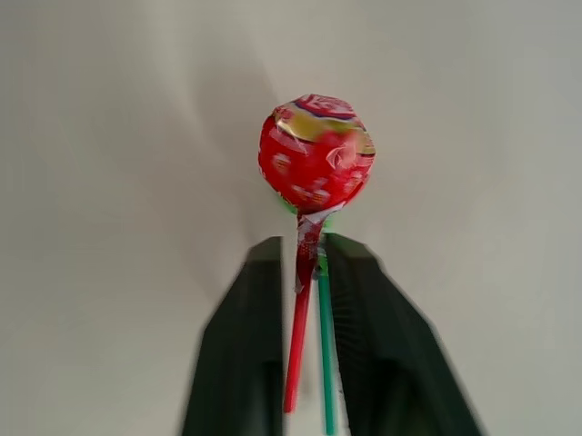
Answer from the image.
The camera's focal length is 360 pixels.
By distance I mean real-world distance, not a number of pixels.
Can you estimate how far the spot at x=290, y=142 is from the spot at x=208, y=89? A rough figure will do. 4 cm
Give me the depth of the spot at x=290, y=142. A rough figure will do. 9 cm
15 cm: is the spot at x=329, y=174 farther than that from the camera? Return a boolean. False
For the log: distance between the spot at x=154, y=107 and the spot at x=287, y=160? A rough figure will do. 5 cm
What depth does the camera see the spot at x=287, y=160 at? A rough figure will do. 9 cm
